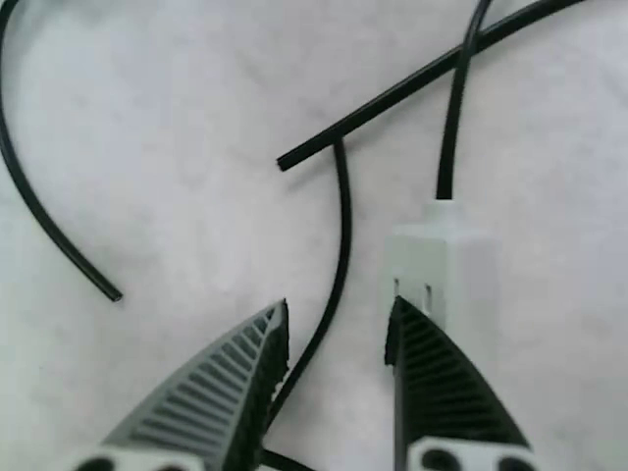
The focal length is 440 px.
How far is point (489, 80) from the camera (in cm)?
13.2
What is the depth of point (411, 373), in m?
0.099
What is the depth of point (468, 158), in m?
0.135
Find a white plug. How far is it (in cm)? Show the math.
Location: (439, 259)
Edge pixels: (381, 289), (498, 292)
Size in pixels = √((498 - 381)² + (292 - 289)²) = 117 px
Real size ≈ 3.6 cm
Depth = focal length · real size / size in pixels = 440 · 3.6 / 117 = 13.5 cm
